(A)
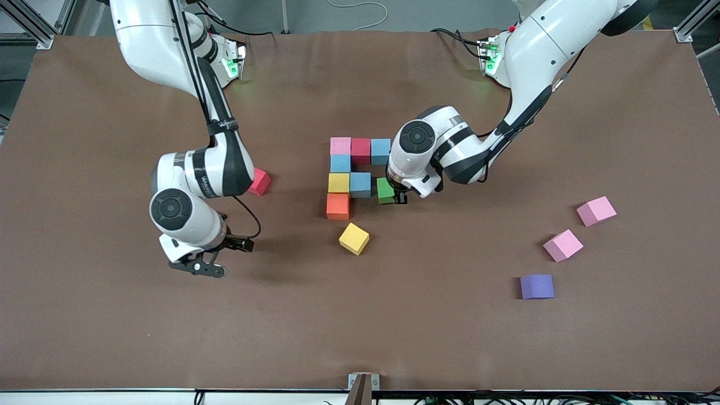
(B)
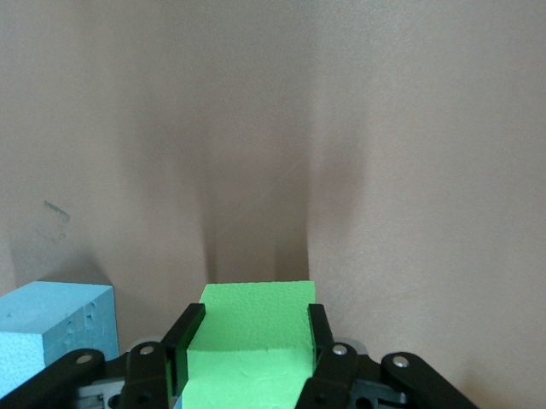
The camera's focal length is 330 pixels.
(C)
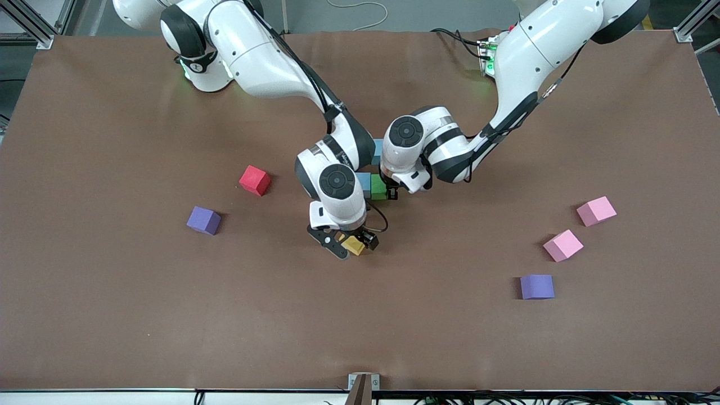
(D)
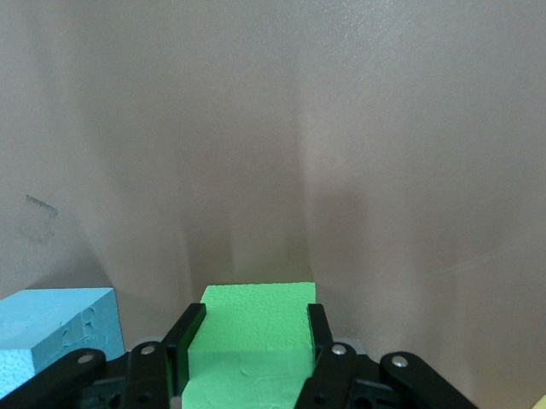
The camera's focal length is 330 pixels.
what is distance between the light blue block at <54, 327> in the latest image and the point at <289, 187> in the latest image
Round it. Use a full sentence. Taking depth into account, the light blue block at <54, 327> in the latest image and the point at <289, 187> in the latest image are 13 centimeters apart.
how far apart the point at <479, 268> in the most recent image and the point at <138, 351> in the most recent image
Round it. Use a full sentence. The distance from the point at <479, 268> in the most recent image to the point at <138, 351> in the most recent image is 17 centimeters.
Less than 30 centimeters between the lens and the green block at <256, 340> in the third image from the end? yes
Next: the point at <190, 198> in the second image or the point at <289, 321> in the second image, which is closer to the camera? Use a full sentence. Comparing how far the point at <190, 198> in the second image and the point at <289, 321> in the second image are from the camera, the nearer is the point at <289, 321> in the second image.
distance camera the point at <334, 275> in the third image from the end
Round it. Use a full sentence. Seen from the camera, the point at <334, 275> in the third image from the end lies at a depth of 20 centimeters.
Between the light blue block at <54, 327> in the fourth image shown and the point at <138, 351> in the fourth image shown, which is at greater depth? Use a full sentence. Of the pair the light blue block at <54, 327> in the fourth image shown and the point at <138, 351> in the fourth image shown, the one farther out is the light blue block at <54, 327> in the fourth image shown.
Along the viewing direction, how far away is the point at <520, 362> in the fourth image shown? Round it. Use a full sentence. As far as I can tell, the point at <520, 362> in the fourth image shown is 18 centimeters from the camera.
